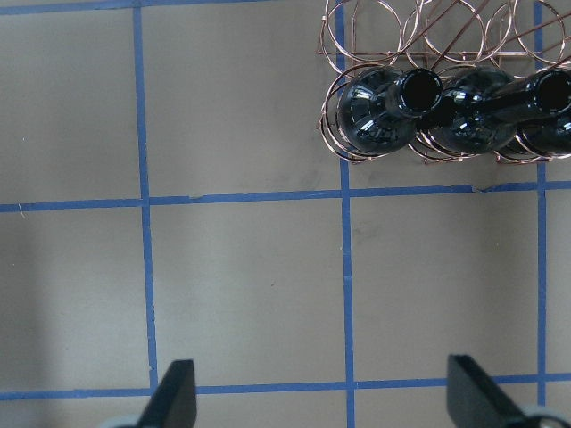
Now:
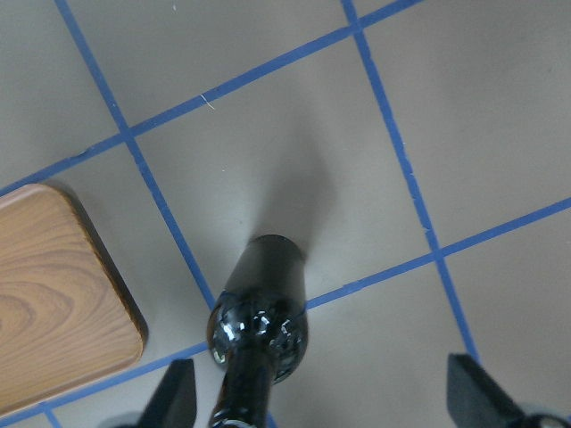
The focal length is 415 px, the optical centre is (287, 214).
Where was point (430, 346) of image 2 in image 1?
out of view
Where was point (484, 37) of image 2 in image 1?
[233, 245]
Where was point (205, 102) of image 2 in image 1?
[19, 210]
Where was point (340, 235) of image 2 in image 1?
[83, 349]
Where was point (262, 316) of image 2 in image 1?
out of view
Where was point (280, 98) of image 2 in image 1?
[74, 229]
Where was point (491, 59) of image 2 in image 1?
[234, 262]
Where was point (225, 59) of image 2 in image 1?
[45, 187]
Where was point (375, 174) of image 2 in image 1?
[125, 312]
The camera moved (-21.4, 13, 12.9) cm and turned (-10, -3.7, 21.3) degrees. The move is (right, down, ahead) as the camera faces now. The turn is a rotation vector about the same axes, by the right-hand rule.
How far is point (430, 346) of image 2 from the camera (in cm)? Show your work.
Same point in image 1: out of view, so can't triangulate
Estimated depth ≈ 45.9 cm
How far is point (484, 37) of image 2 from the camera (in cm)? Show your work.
Same point in image 1: (233, 245)
Lens distortion: small
Corrected for the turn = (233, 245) rotated by (10, 3.7, -21.3) degrees = (261, 187)
Shift in x = 261 − 484 = -223 px
Pixels from centre = 261 − 287 = -26 px
Depth = (focal length × move right − pixels from centre × move ahead) / shift = (415 × (-21.4) − (-26) × 12.9) / (-223) = (-8881 − (-335.4)) / (-223) = -8545.6 / (-223) = 38.3 cm
